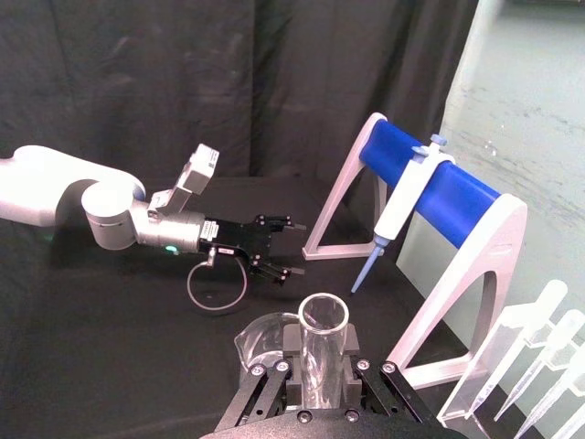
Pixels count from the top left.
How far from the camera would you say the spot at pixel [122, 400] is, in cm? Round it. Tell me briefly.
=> Around 40 cm.
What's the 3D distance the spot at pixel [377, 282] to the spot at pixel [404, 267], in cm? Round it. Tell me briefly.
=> Straight line: 52 cm.
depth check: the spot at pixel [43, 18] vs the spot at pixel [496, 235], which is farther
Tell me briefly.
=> The spot at pixel [43, 18] is further away.
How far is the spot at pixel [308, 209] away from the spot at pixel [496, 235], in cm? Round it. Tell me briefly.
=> Roughly 51 cm in a straight line.
